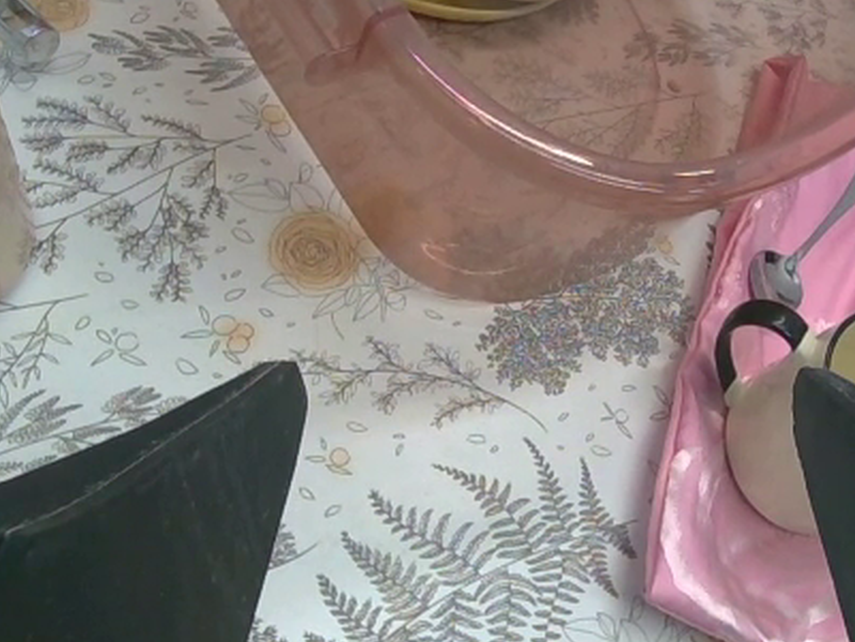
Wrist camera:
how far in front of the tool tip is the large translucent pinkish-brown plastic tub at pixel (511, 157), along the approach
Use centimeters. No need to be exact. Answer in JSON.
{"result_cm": 10}
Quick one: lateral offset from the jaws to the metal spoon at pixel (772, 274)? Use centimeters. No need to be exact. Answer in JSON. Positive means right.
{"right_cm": 12}
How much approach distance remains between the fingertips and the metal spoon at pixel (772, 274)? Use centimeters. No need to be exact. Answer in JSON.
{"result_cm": 20}
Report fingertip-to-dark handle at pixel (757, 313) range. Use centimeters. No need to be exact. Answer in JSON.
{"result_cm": 23}
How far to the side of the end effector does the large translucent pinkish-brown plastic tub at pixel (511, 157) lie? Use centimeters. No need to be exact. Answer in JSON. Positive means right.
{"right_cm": -1}
